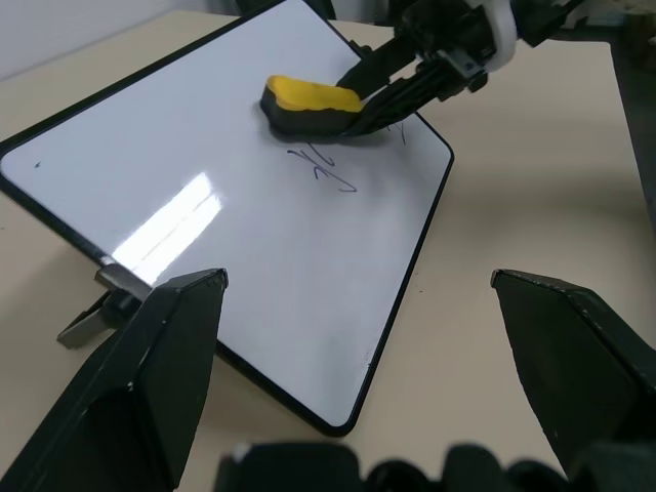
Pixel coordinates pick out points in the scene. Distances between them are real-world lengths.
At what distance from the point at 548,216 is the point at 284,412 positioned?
0.247m

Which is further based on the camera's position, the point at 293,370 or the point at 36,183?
the point at 293,370

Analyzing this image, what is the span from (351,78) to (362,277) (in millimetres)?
138

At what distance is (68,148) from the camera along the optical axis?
0.568 ft

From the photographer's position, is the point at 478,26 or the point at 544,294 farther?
the point at 478,26

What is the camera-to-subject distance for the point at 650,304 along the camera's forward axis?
25.1 cm

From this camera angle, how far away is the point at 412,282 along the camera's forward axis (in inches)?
10.53

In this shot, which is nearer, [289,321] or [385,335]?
[289,321]

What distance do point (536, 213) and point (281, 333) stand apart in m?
0.231

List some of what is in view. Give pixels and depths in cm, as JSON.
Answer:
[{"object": "board", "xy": [205, 153], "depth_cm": 21.4}, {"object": "eraser", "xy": [309, 97], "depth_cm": 24.1}]

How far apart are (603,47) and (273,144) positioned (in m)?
0.574

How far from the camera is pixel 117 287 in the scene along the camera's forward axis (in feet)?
0.527

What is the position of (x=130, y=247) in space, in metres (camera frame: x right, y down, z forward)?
(-0.085, -0.001, 0.173)

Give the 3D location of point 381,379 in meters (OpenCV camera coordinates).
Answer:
(0.029, 0.071, 0.220)

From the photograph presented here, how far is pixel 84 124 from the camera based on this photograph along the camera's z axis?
182 mm

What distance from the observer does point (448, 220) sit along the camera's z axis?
31.0 cm

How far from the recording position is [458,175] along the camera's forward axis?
1.156 feet

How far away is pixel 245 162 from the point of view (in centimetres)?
22.8
